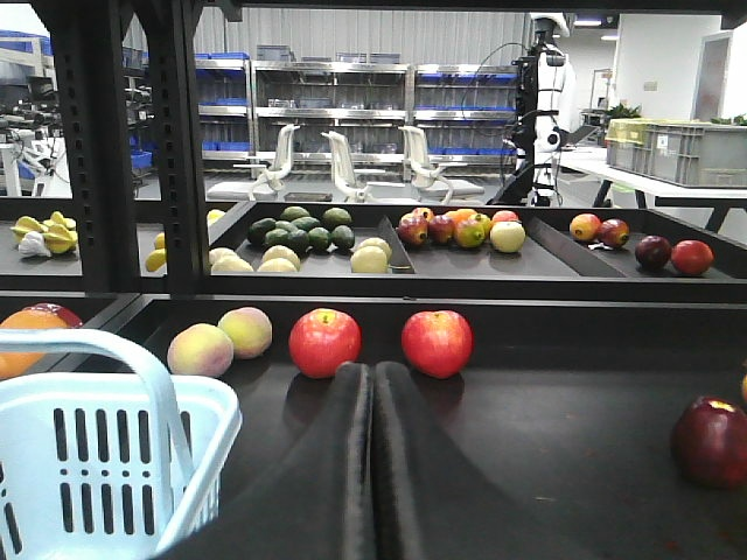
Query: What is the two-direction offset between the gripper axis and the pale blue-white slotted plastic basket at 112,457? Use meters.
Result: 0.198 m left and 0.236 m down
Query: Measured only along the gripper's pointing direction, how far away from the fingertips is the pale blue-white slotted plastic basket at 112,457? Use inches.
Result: around 10.7 in
